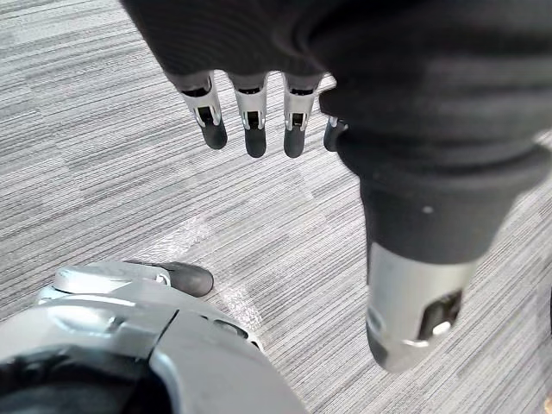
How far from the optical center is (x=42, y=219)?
0.447 metres

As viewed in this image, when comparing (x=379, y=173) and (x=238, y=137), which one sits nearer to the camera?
(x=379, y=173)

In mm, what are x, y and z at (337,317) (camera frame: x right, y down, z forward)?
(122, 230, 584)

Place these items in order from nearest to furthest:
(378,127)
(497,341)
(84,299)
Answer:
(378,127) → (84,299) → (497,341)

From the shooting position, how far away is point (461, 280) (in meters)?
0.069

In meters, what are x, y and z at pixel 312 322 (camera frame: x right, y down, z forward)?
(0.064, 0.233, 0.566)

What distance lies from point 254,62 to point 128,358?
0.149m

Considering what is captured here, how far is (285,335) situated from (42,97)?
635 mm

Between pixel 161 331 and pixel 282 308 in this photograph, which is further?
pixel 282 308

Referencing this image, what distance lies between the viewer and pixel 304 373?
0.544m

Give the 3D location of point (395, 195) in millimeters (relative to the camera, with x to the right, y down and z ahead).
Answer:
(26, -5, 61)

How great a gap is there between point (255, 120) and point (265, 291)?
17.32 inches

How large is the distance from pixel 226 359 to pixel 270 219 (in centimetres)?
42.0

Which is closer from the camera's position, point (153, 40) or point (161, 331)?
point (153, 40)

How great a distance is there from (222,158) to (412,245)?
0.520 meters

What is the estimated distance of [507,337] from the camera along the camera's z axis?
0.715 m

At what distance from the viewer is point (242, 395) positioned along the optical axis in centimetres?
13.2

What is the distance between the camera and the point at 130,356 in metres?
0.135

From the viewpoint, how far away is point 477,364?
0.672 m

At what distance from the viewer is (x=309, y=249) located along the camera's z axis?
58.5cm

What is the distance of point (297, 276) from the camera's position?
22.46 inches

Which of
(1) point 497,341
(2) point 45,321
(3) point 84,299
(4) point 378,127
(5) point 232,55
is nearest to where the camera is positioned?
(4) point 378,127

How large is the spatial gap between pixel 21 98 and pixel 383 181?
649mm
